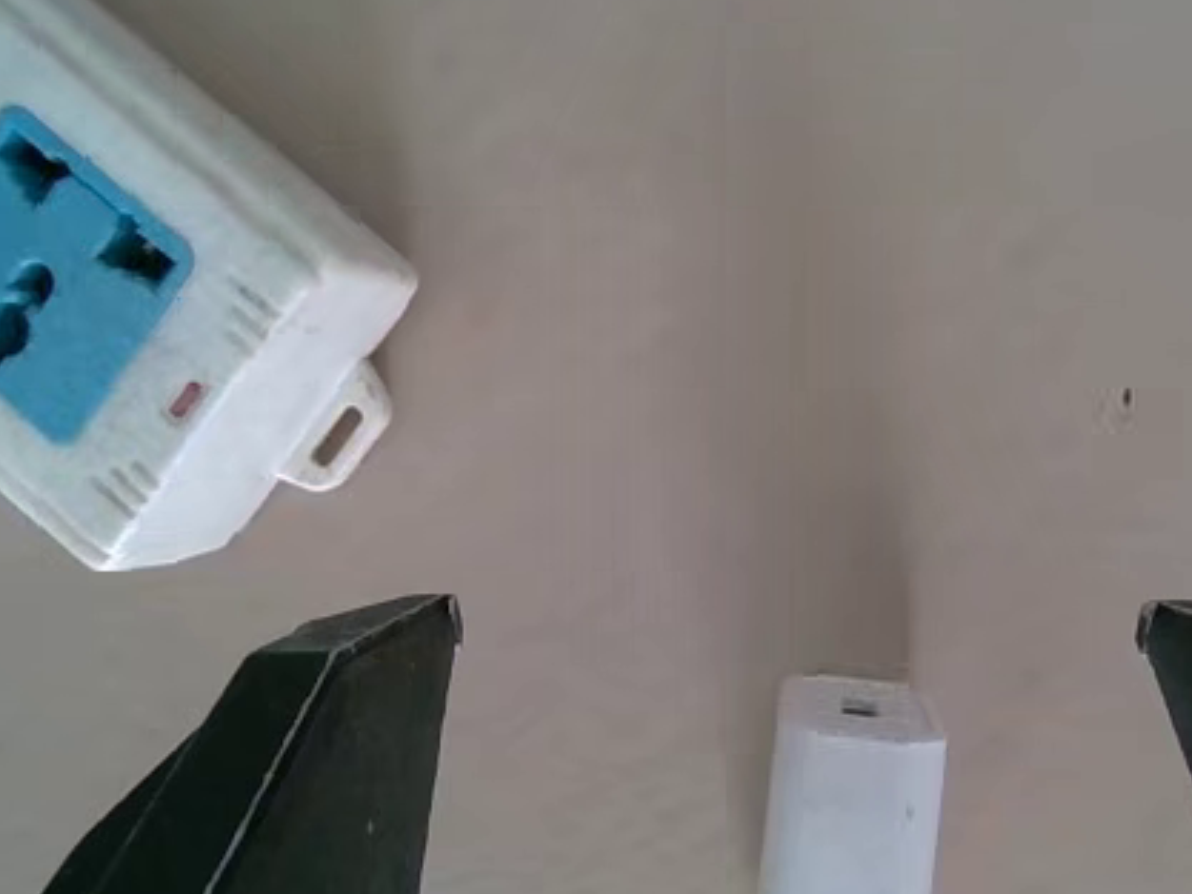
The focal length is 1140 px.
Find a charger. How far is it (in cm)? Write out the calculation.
Position in the image: (847, 869)
Opposite edges: (762, 871), (933, 888)
Size in pixels = √((933 − 762)² + (888 − 871)²) = 172 px
Real size ≈ 2.2 cm
Depth = focal length × real size ÷ size in pixels = 1140 × 2.2 ÷ 172 = 14.6 cm
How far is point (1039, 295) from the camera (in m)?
0.18
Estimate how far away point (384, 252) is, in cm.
17.2
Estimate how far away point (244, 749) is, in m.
0.07
